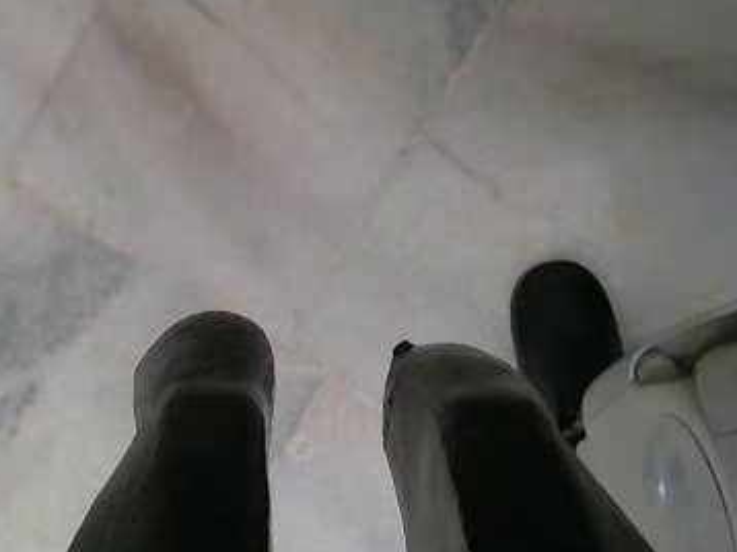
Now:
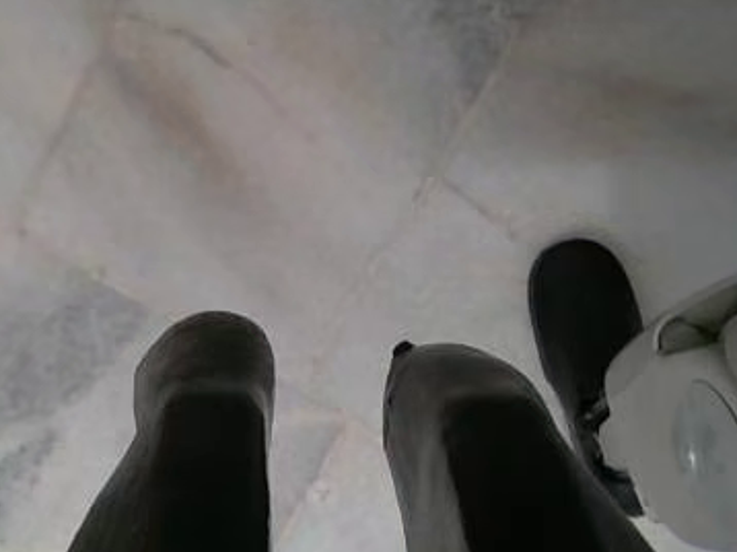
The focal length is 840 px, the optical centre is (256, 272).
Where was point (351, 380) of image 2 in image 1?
[331, 336]
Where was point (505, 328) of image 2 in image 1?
[488, 287]
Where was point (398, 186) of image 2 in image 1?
[384, 145]
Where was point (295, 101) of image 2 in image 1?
[286, 60]
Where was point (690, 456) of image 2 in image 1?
moved
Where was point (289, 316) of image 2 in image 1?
[274, 271]
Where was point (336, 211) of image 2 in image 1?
[323, 168]
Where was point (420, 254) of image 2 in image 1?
[404, 212]
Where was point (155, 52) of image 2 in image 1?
[151, 9]
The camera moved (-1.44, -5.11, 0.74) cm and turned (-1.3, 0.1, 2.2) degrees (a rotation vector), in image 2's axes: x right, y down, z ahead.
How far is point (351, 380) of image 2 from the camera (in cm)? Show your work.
Match in image 1: (331, 336)
Lens distortion: small
With the camera's turn undone = (331, 336) rotated by (1.3, -0.1, -2.2) degrees = (331, 314)
Disparity in y = 314 - 380 = -66 px
Pixels from centre = 314 - 272 = 42 px
Depth = (focal length * move down - pixels from centre * move ahead) / disparity = (840 * (-5.11) - 42 * 0.74) / (-66) = (-4292.4 - 31.08) / (-66) = -4323.48 / (-66) = 65.5 cm
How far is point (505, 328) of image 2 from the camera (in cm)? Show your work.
Match in image 1: (488, 287)
Lens distortion: small
With the camera's turn undone = (488, 287) rotated by (1.3, -0.1, -2.2) degrees = (486, 259)
Disparity in y = 259 - 328 = -69 px
Pixels from centre = 259 - 272 = -13 px
Depth = (focal length * move down - pixels from centre * move ahead) / disparity = (840 * (-5.11) - (-13) * 0.74) / (-69) = (-4292.4 - (-9.62)) / (-69) = -4282.78 / (-69) = 62.1 cm
